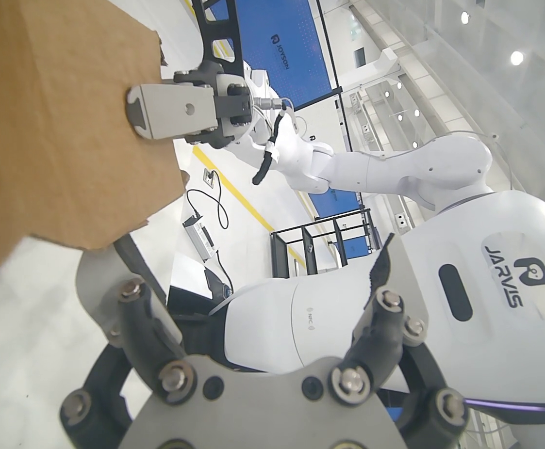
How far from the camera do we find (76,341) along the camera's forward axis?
0.875ft

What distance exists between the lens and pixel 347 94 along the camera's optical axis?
5.17 m

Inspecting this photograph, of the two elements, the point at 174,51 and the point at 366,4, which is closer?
the point at 174,51

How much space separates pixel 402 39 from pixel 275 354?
6.53 metres

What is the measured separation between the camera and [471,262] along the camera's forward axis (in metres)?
0.27

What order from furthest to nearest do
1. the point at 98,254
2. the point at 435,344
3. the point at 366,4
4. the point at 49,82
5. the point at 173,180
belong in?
1. the point at 366,4
2. the point at 435,344
3. the point at 173,180
4. the point at 98,254
5. the point at 49,82

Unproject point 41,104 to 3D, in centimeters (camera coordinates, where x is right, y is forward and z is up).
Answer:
(-5.7, 5.2, 3.0)

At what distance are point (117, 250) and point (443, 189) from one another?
1.638ft

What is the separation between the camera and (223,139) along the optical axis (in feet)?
0.49

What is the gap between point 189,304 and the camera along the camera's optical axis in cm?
82.3

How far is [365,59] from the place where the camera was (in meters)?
5.05

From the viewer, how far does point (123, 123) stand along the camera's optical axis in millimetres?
83

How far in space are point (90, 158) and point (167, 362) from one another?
6.5 cm

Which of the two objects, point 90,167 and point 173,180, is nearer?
point 90,167

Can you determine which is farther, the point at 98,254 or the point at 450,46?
the point at 450,46

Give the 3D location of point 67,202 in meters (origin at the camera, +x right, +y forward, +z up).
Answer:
(-0.058, 0.062, 0.006)

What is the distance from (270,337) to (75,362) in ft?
1.00

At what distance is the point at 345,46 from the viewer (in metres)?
5.06

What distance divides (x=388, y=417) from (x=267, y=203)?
2764mm

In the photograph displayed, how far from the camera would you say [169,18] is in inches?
69.77

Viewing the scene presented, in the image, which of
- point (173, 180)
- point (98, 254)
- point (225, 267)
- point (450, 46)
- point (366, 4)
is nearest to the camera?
point (98, 254)

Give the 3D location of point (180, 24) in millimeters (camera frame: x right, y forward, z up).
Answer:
(-797, 1912, 1749)

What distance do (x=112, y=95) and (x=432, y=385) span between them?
13.7 cm
